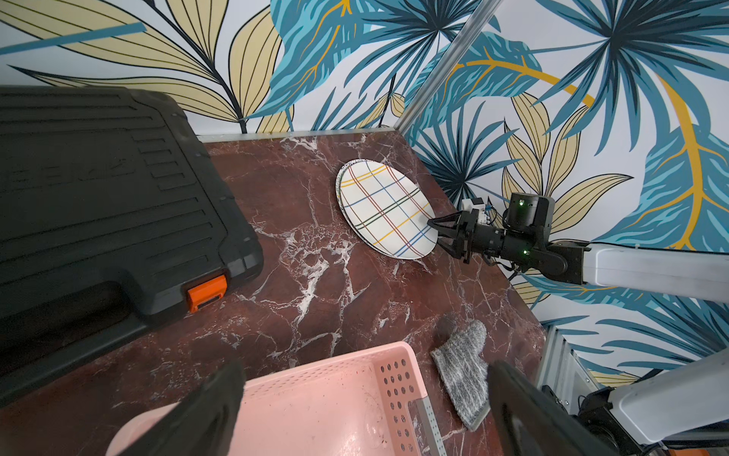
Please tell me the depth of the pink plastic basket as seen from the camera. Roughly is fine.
The pink plastic basket sits 351 millimeters from the camera.
